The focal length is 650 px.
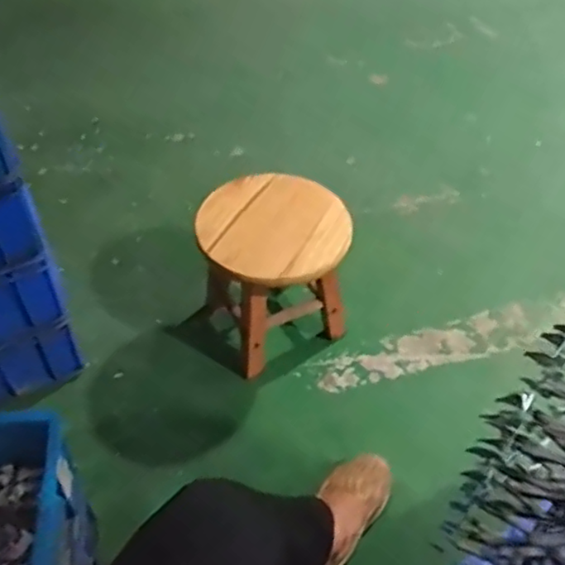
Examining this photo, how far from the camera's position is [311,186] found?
41.53 inches

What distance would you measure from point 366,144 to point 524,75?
496mm

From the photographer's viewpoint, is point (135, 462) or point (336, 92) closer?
point (135, 462)

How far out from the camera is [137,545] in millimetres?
503

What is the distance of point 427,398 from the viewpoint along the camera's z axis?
3.408ft

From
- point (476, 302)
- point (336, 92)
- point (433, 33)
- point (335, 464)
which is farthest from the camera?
point (433, 33)

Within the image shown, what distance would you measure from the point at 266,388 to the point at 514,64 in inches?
47.91

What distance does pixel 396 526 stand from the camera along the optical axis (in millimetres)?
1006

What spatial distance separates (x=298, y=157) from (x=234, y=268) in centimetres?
73.4

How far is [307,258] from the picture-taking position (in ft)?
3.208

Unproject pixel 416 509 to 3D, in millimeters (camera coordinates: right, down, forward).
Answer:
(207, 351, 1004)

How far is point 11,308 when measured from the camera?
944 millimetres

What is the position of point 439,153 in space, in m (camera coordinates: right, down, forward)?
(0.401, -0.330, 1.652)

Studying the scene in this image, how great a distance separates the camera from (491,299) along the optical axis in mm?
1341

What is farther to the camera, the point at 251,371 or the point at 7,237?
the point at 251,371

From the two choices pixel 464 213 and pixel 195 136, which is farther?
pixel 195 136

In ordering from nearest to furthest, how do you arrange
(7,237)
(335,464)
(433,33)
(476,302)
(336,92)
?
(7,237) → (335,464) → (476,302) → (336,92) → (433,33)

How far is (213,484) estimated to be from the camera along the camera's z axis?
1.787 ft

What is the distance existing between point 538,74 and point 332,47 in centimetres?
56.0

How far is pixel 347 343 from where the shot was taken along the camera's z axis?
117.6cm

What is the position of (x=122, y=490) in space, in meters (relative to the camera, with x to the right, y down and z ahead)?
(-0.241, 0.314, 0.977)

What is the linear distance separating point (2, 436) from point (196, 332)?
0.512 m

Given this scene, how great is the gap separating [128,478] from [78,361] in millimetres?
223
